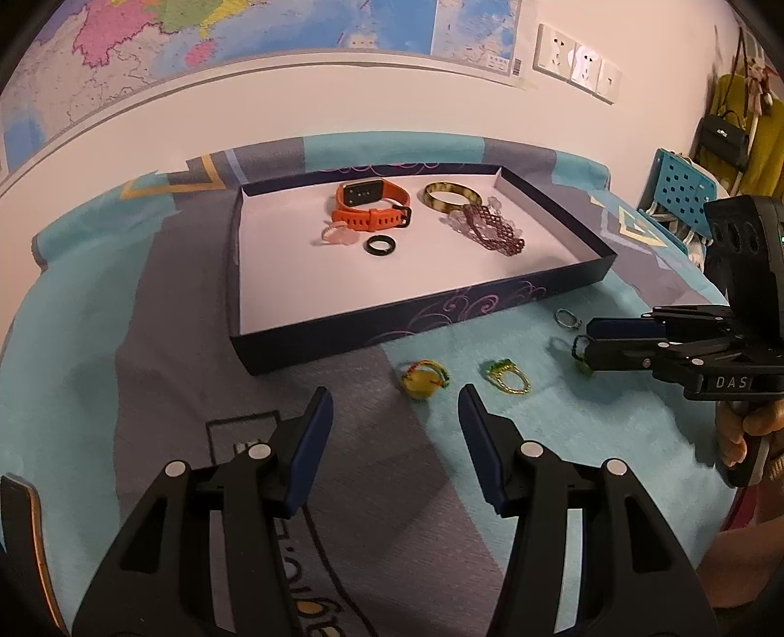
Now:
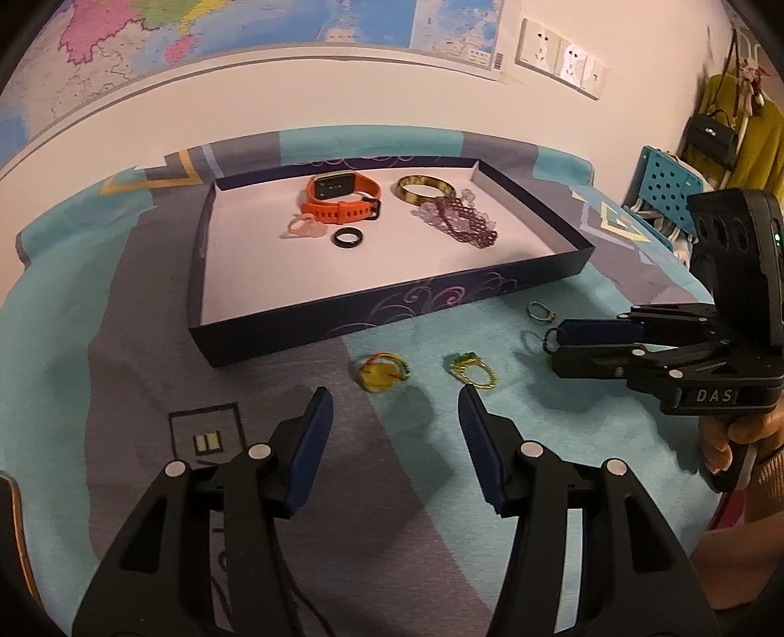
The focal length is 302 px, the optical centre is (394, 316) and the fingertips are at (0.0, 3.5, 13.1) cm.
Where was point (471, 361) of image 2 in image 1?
[507, 367]
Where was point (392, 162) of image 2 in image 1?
[418, 169]
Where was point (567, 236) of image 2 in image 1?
[590, 243]
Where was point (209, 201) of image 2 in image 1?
[237, 207]
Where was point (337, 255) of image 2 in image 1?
[371, 262]
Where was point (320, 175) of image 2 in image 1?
[348, 182]
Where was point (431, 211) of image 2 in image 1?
[460, 219]
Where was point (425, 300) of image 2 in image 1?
[462, 309]
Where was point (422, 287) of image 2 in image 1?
[460, 296]
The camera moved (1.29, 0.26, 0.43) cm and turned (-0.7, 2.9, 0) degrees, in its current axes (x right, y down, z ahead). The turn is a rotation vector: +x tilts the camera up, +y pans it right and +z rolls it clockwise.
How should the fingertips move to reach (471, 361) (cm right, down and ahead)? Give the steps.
Same point in image 1: (507, 367)
Lens distortion: too large to triangulate
Estimated depth ≈ 15.5 cm
Right of the camera ≈ 4.1 cm
Down from the camera ≈ 2.4 cm
Offset = (right, down, depth) - fingertips = (4.1, 2.4, 15.5) - (0.0, 3.5, 13.1) = (4.1, -1.1, 2.4) cm
Between the fingers? no
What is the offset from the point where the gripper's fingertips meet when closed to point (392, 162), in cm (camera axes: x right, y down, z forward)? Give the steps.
Same point in image 1: (418, 169)
Lens distortion: too large to triangulate
Estimated depth ≈ 28.5 cm
Right of the camera ≈ -0.1 cm
Down from the camera ≈ -16.0 cm
Offset = (right, down, depth) - fingertips = (-0.1, -16.0, 28.5) - (0.0, 3.5, 13.1) = (-0.1, -19.5, 15.4) cm
Between the fingers? no
